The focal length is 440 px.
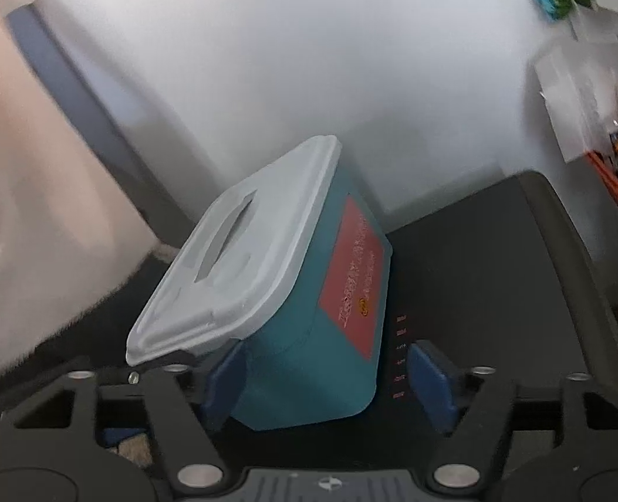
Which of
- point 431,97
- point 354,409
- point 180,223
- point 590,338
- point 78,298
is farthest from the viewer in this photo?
point 180,223

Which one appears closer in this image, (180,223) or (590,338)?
(590,338)

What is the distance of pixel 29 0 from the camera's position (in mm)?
465

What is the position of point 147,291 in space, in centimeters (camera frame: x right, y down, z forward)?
(-18.6, 4.6, 47.6)

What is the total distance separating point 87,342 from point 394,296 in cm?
31.6

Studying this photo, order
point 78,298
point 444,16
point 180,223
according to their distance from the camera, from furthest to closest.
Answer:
point 180,223 → point 444,16 → point 78,298

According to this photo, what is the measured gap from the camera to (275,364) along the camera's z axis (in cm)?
31.7

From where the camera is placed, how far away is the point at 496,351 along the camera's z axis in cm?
31.9

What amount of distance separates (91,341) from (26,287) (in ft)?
0.28

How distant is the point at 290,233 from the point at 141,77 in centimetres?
39.7

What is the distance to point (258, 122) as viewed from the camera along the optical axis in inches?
22.40

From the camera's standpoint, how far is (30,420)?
6.9 cm

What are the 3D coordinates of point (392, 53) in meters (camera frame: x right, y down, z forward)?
(0.098, -0.237, 0.481)

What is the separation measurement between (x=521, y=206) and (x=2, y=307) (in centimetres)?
53.2

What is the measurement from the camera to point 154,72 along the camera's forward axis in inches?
21.45

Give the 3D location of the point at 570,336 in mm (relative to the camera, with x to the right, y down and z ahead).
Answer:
(194, 64, 280)

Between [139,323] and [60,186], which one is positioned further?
[60,186]

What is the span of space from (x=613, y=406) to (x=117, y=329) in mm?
433

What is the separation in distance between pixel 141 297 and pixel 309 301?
23.8 centimetres

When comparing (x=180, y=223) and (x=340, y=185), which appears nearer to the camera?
(x=340, y=185)

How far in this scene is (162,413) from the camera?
0.242 ft

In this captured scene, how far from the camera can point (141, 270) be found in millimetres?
479

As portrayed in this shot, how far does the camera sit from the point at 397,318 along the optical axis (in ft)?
1.39
